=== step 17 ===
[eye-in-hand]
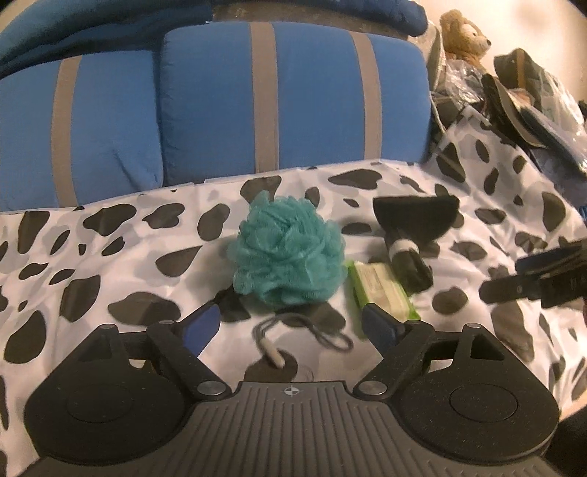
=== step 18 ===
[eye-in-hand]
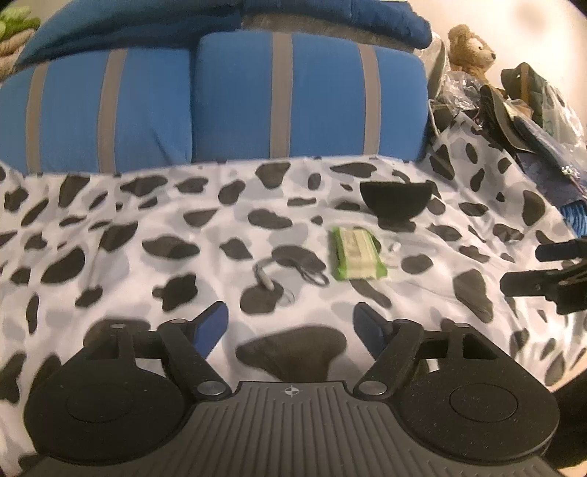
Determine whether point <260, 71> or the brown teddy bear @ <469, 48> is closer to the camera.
From the camera's viewpoint, the closer of point <260, 71> and the brown teddy bear @ <469, 48> is point <260, 71>.

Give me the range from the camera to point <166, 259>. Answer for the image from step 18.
The camera is separated from point <166, 259> by 34.1 cm.

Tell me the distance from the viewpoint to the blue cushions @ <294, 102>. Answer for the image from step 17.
The distance from the camera to the blue cushions @ <294, 102> is 44.5 cm.

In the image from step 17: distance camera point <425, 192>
The distance from the camera to point <425, 192> is 48.5 cm.

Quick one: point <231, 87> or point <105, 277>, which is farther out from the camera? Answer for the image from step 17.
Of point <105, 277> and point <231, 87>, the more remote from the camera is point <231, 87>.

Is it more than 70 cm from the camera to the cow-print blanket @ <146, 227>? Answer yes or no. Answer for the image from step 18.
no

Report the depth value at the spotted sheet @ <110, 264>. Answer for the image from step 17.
The distance from the camera to the spotted sheet @ <110, 264> is 28.7 cm.

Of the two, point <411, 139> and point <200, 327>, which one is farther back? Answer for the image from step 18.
Between point <411, 139> and point <200, 327>, the one lying at greater depth is point <411, 139>.

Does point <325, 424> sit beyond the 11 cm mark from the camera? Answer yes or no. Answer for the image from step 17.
no

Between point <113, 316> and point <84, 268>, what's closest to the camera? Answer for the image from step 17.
Of point <113, 316> and point <84, 268>, the shallower in depth is point <113, 316>.

